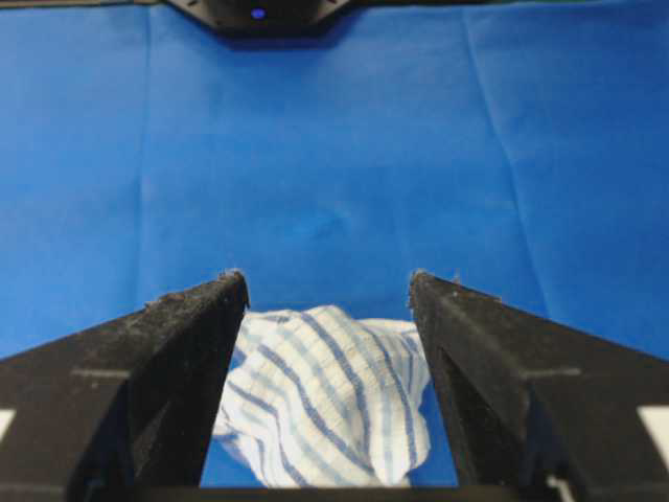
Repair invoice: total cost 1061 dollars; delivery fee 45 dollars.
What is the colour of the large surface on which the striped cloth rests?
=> Blue
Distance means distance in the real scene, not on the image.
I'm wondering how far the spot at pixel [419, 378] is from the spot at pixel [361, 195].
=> About 6.8in.
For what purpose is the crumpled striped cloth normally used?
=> Wiping or drying things
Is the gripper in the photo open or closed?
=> Open
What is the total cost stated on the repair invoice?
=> 1061 dollars
